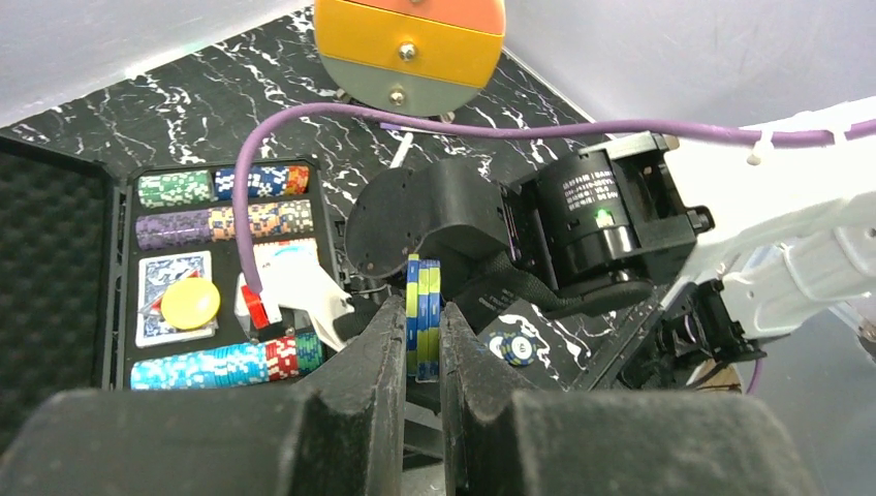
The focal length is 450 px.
### What would you say the width of the yellow button located at column 190, row 300 is?
(A) 2 in
(B) 3 in
(C) 1 in
(D) 5 in
(A) 2 in

### Where along the depth axis is the case located at column 71, row 207, counting from the camera?
(A) 44 in
(B) 18 in
(C) 28 in
(D) 11 in
(B) 18 in

